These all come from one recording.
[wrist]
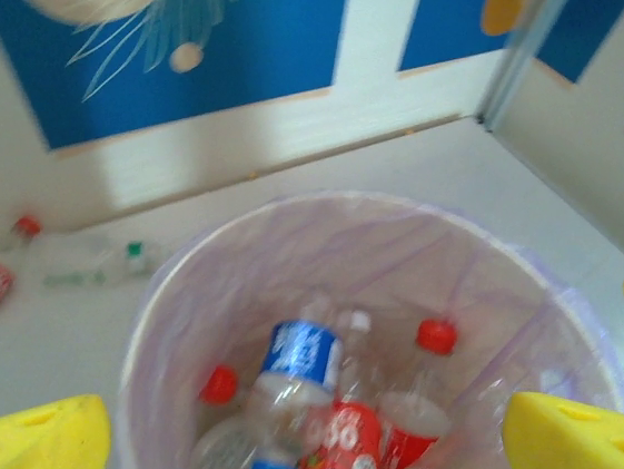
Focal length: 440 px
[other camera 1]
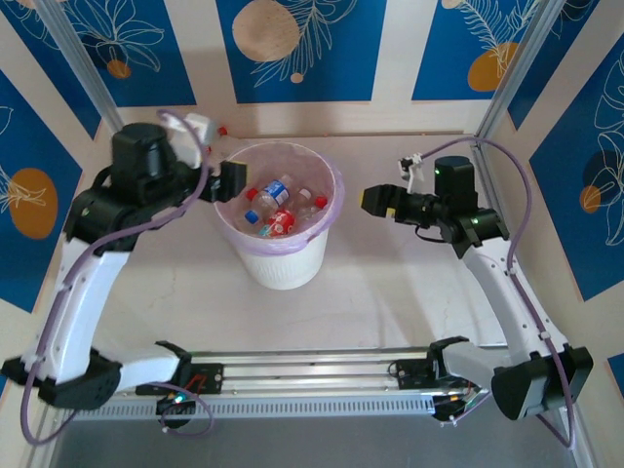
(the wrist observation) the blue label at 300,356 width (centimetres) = 5.2
